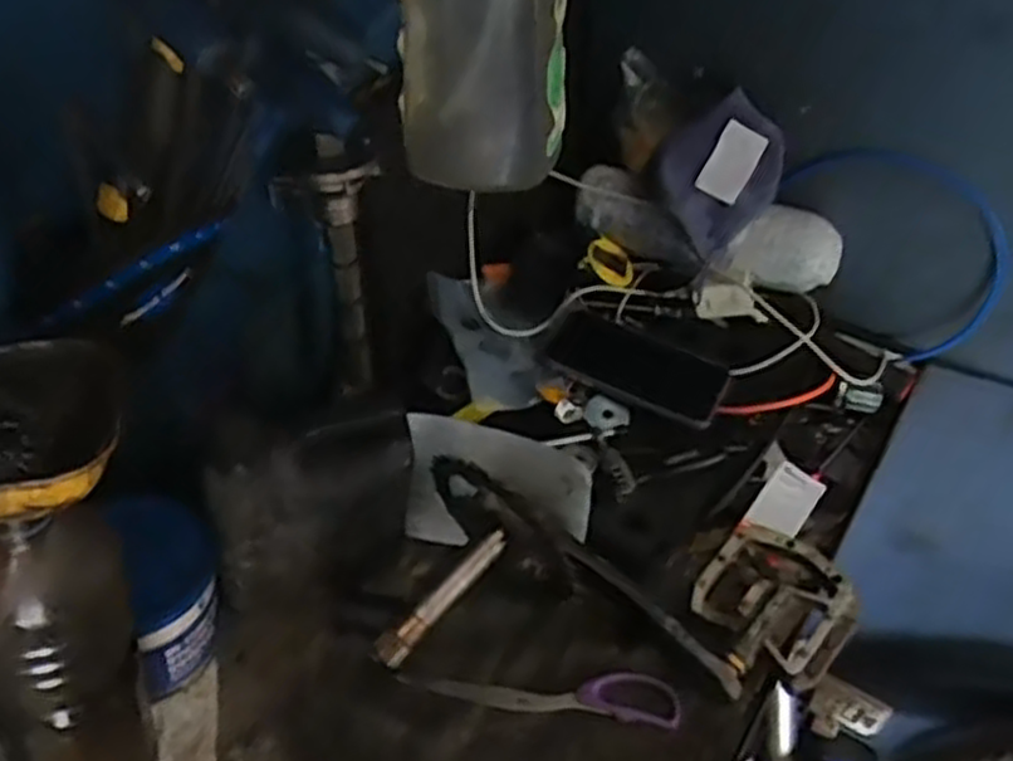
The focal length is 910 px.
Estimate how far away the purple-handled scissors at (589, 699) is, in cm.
62.7
